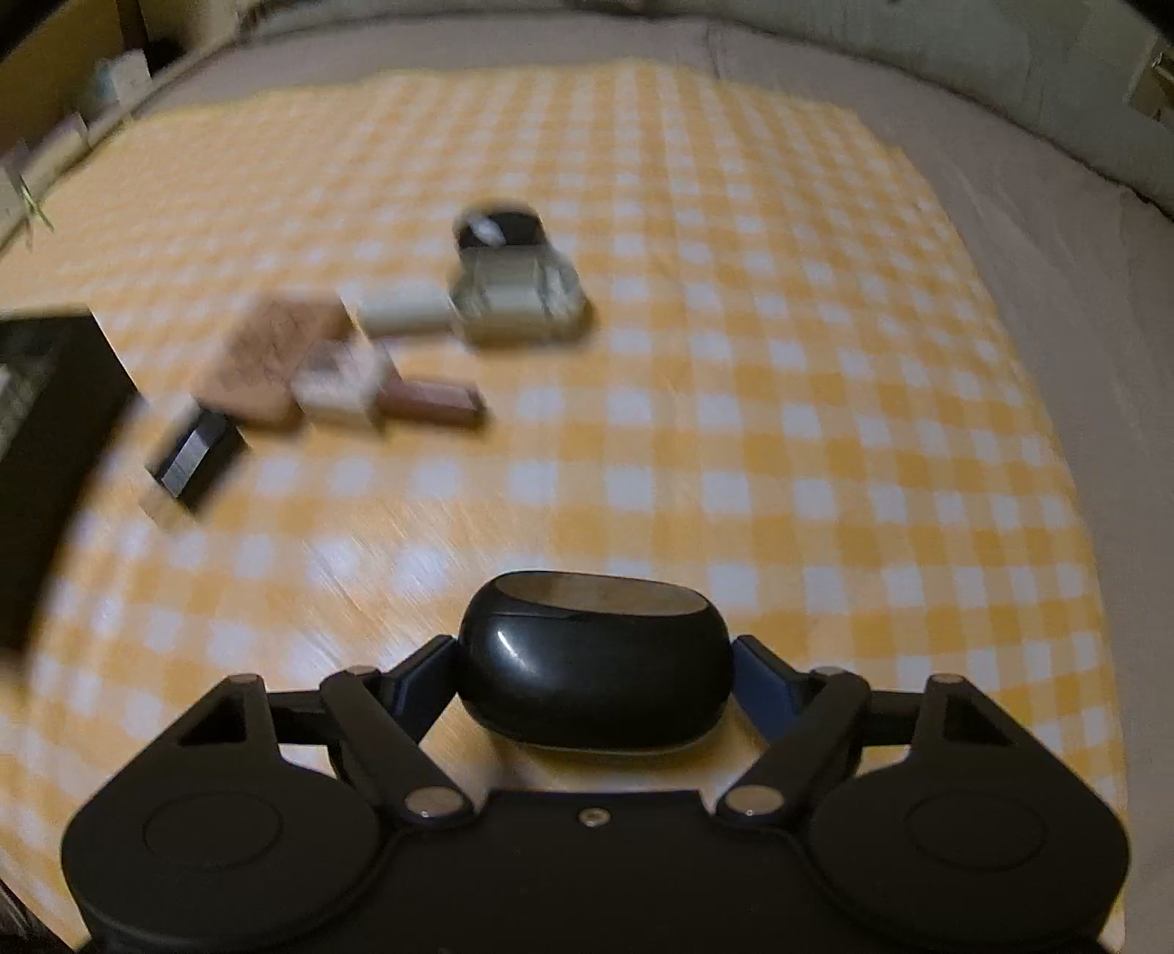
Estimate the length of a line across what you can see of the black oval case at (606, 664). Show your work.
Actual size ~ 7.0 cm
Endpoints: (455, 653), (734, 674)
Size in pixels = sqrt((734 - 455)**2 + (674 - 653)**2) = 280 px
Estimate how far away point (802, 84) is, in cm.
48.1
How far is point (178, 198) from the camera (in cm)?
33.0
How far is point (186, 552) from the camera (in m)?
0.197
